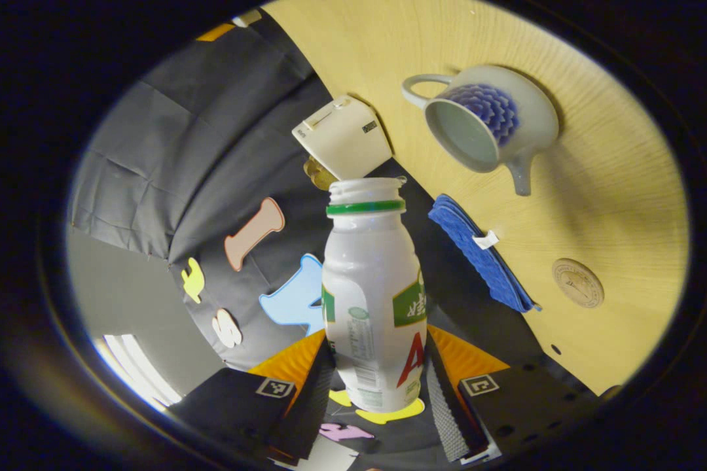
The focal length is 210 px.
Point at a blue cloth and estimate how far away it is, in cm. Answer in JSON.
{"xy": [448, 214], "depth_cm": 43.1}
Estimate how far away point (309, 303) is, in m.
0.59
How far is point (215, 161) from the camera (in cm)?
42.3
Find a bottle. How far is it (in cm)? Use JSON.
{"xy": [372, 279], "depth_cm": 9.4}
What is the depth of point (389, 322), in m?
0.10
